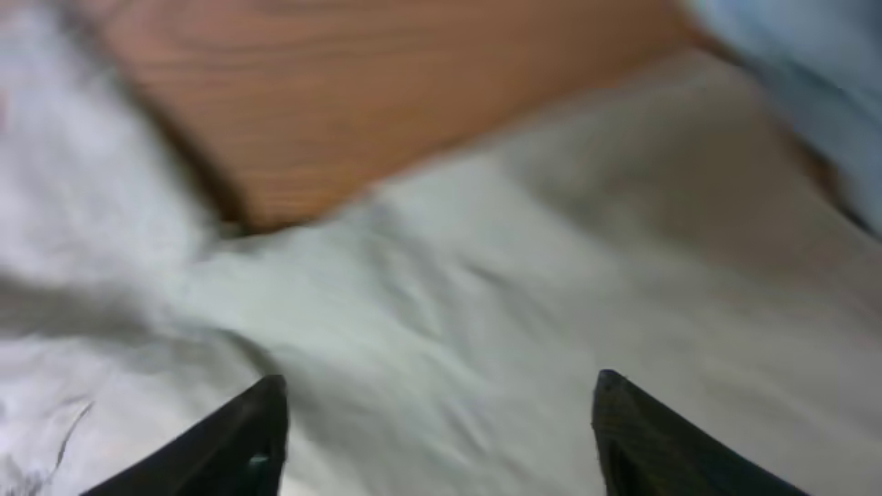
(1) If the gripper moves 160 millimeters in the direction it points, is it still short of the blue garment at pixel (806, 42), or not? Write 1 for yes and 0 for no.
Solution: 0
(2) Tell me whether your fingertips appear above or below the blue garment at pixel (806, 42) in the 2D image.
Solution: below
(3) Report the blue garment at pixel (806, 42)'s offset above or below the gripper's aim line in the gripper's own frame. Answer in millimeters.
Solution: 72 millimeters up
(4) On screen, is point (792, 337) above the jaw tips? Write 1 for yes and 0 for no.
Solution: 1
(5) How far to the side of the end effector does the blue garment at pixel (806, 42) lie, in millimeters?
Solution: 142 millimeters to the right
